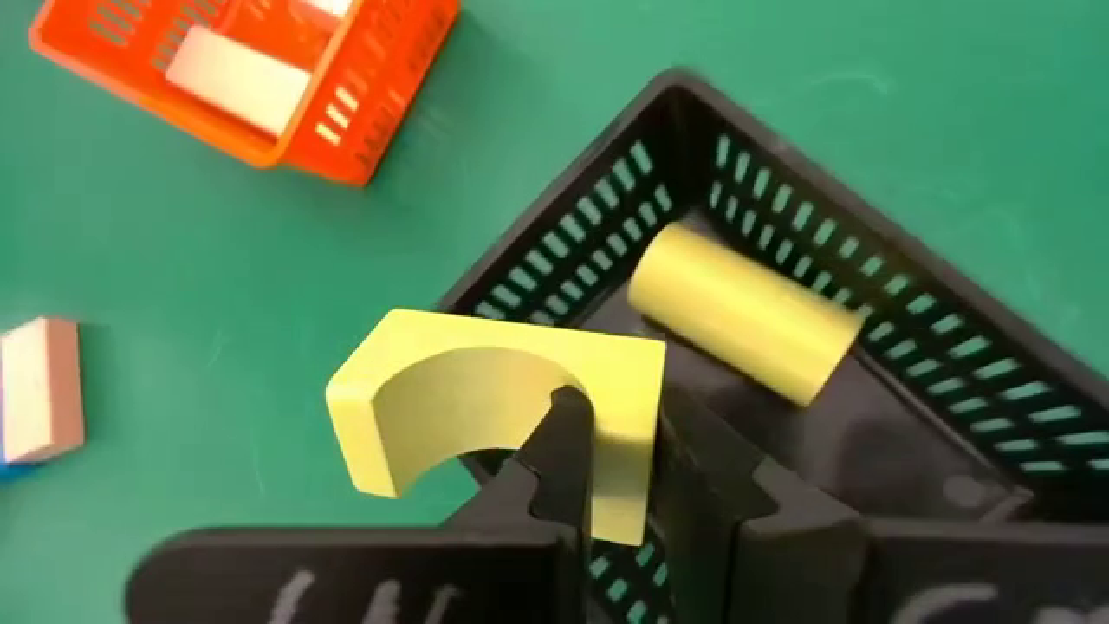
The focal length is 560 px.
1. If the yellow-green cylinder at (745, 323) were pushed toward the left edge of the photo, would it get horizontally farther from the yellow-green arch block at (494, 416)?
no
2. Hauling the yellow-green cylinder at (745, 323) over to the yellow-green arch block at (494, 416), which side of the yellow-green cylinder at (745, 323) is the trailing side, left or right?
right
